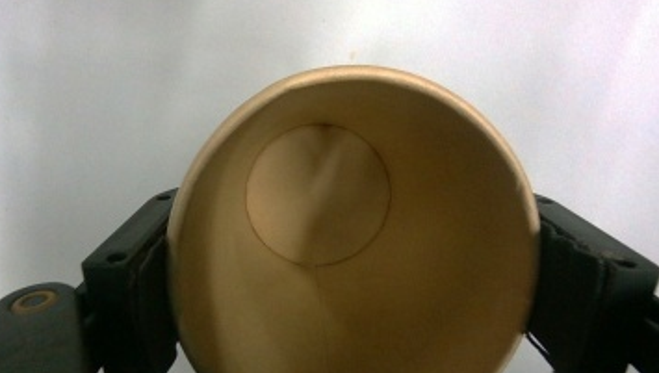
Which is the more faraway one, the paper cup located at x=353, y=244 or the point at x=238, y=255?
It would be the paper cup located at x=353, y=244.
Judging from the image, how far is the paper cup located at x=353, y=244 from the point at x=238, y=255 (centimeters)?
It comes to 5.0 cm.
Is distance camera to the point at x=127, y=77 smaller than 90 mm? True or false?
False.
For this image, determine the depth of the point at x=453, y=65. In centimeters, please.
Its depth is about 15.1 cm.
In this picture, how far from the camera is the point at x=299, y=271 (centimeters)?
I'd estimate 14.5 cm.
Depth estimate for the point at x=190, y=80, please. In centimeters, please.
About 14.2 cm.
